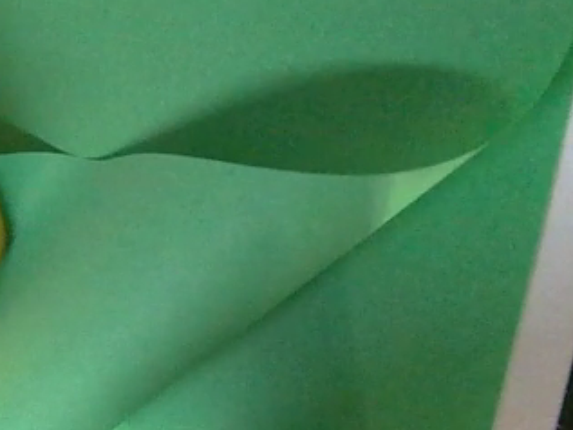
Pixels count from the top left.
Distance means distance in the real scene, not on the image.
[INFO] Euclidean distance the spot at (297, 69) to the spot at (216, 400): 4.1 cm
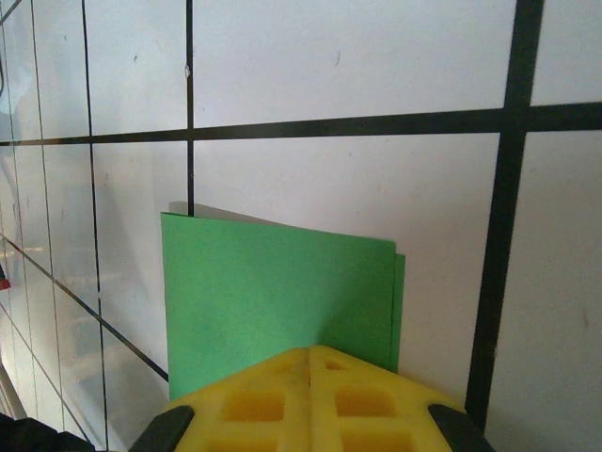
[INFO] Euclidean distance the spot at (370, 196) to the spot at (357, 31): 3.5 cm
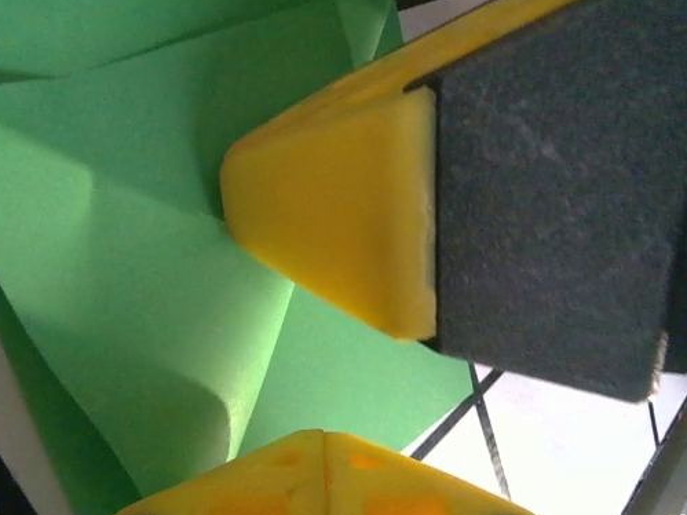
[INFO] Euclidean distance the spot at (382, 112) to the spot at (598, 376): 4.7 cm
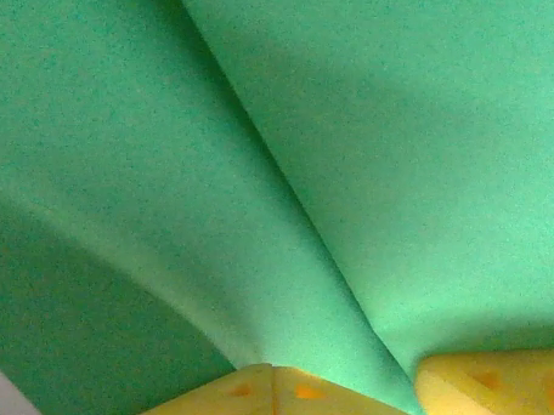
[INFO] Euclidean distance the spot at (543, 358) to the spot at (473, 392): 1.5 cm
